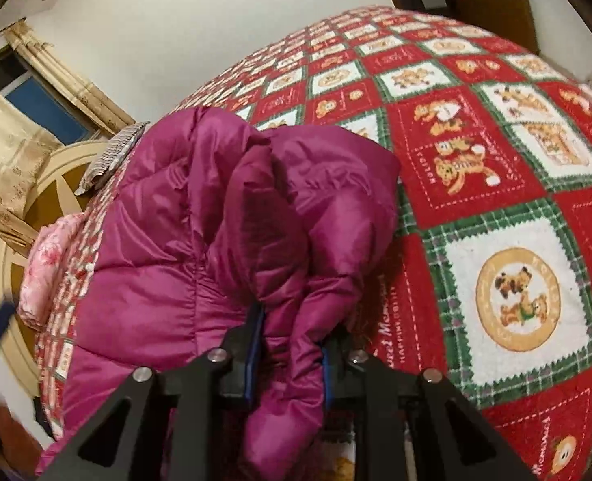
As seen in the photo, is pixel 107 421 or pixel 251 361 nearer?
pixel 107 421

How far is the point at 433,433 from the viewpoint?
0.151 ft

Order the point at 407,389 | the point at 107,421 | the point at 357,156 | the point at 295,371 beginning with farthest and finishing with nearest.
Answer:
the point at 357,156 > the point at 295,371 > the point at 407,389 > the point at 107,421

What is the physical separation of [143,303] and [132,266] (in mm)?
24

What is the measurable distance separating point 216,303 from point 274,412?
0.062 meters

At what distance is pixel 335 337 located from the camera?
0.301 feet

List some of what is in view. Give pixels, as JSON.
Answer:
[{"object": "magenta puffer jacket", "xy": [196, 254]}, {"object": "round headboard", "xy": [10, 277]}, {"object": "striped pillow", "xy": [111, 156]}]

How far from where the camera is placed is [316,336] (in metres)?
0.091

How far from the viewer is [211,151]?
124 mm

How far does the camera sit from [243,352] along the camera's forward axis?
81 millimetres

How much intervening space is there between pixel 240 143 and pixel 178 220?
0.054m

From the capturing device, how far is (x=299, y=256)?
0.329 ft

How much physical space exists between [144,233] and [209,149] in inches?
2.44

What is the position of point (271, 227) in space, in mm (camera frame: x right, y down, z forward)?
(-9, -5, 97)

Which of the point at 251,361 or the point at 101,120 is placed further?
the point at 101,120

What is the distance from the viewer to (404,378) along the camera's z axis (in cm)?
6.7

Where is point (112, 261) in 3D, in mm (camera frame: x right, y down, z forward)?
(-111, 11, 122)

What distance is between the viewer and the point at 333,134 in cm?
12.7
